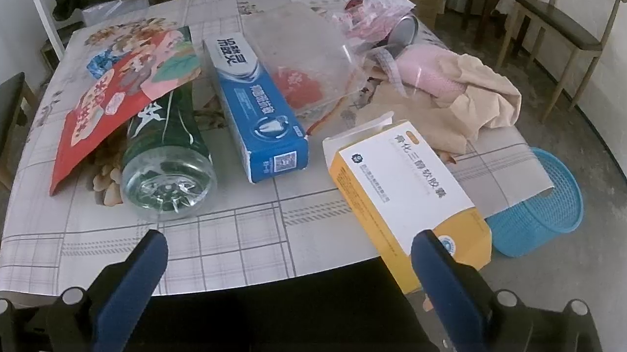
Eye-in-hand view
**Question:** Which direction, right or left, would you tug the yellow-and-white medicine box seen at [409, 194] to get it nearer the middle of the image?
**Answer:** Left.

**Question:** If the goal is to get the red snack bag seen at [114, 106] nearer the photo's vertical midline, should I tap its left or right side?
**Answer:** Left.

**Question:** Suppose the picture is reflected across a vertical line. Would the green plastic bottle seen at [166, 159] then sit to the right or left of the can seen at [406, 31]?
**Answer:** Right.

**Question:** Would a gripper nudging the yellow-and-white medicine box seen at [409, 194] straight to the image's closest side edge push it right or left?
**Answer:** Right.

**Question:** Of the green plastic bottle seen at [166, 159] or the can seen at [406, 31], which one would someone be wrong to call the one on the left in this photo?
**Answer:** The can.

